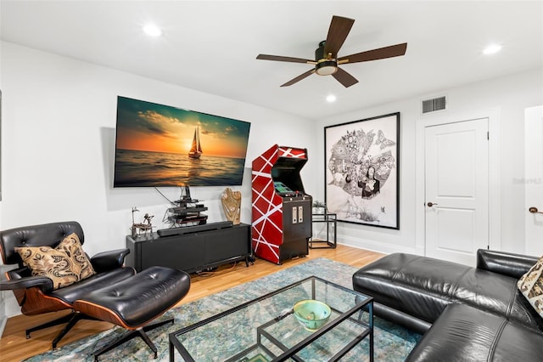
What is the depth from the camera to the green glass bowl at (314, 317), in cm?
166.6
